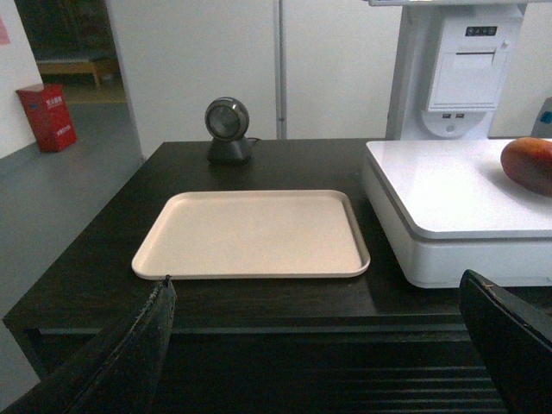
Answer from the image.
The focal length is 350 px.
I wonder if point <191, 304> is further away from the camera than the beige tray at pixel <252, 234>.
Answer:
nope
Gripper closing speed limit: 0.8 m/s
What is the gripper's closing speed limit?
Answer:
The gripper's closing speed limit is 0.8 m/s.
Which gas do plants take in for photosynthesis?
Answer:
Carbon dioxide
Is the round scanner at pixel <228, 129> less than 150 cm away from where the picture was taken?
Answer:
yep
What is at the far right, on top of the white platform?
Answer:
It is a reddish-brown, rounded object that looks like a mango.
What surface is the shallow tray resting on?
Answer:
It is resting on a dark, nearly black table.
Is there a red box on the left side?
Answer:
Yes, a red box is on the left, near the wall.
